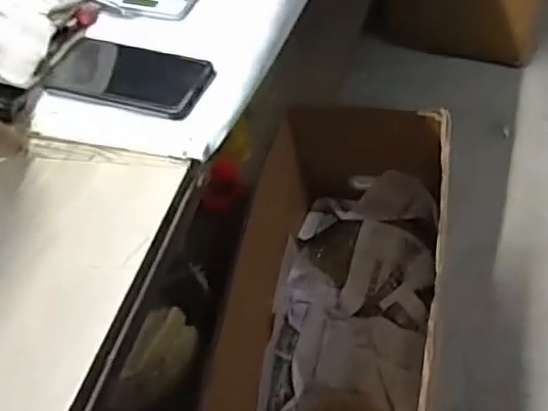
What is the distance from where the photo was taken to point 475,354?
1132mm

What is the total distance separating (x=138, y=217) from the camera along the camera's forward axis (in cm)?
56.6

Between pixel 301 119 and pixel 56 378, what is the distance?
110.6 centimetres

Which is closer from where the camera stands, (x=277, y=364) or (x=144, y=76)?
(x=144, y=76)

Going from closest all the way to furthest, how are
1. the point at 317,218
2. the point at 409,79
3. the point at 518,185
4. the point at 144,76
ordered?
1. the point at 144,76
2. the point at 317,218
3. the point at 518,185
4. the point at 409,79

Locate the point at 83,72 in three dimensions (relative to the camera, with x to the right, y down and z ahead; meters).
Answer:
(-0.228, -0.163, 0.828)

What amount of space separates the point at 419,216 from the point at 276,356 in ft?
1.30

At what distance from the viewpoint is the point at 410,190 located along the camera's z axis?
3.912ft

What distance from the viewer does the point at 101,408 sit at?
82.5 centimetres

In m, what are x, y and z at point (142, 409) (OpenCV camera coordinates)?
(-0.168, 0.275, 0.844)

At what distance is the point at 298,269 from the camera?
1.17 metres

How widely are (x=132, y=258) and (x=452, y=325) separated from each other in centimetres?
81.0

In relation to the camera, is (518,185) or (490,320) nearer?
(490,320)

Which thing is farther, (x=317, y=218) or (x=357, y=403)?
(x=317, y=218)

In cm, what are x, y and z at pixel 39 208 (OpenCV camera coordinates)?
(-20.3, 0.5, 59.5)

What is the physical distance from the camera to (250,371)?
98.3 cm

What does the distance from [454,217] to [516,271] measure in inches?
7.36

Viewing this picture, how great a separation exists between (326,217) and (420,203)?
19.5cm

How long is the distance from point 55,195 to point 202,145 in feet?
0.45

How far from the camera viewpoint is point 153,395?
2.780 ft

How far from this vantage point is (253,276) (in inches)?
37.63

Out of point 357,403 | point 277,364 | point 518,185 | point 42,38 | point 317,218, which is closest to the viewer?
point 42,38

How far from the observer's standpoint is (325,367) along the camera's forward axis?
1.11 metres
